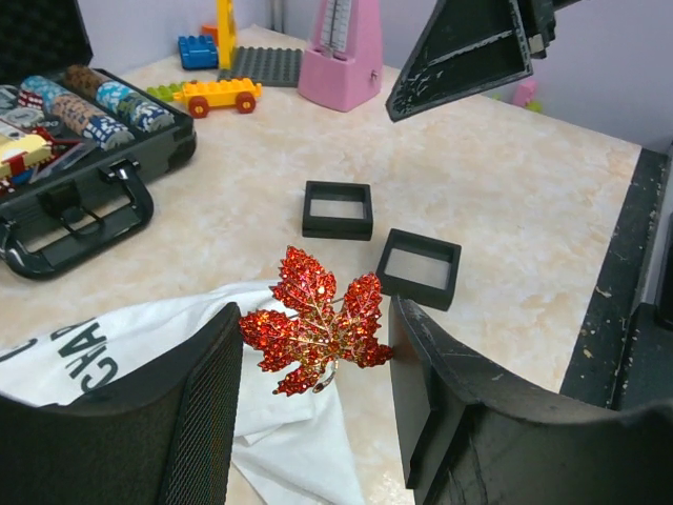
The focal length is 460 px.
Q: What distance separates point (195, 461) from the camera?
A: 3 inches
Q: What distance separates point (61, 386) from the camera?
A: 11 inches
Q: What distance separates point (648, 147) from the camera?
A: 28 inches
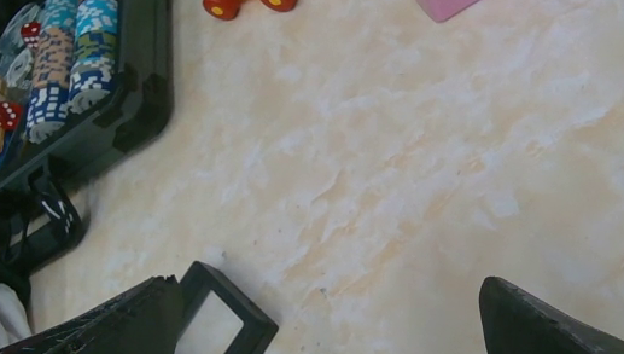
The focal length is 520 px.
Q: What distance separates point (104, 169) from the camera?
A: 18 inches
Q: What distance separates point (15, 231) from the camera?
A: 18 inches
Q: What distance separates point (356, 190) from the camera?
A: 12 inches
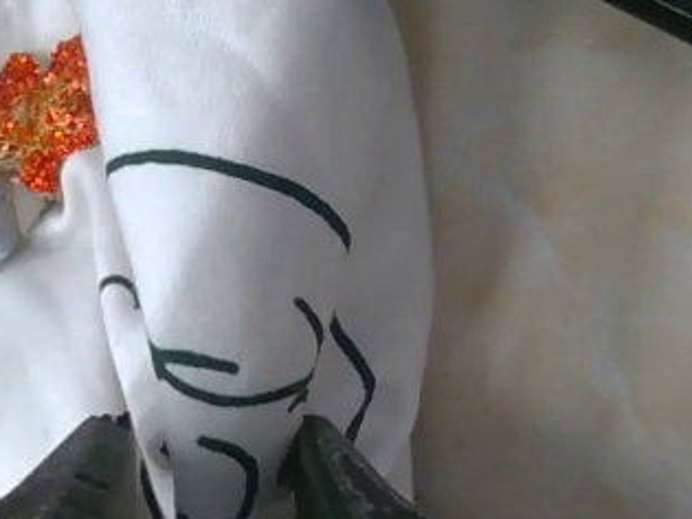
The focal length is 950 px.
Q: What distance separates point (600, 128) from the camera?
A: 7 inches
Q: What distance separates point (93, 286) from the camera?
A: 7 inches
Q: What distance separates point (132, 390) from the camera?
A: 5 inches
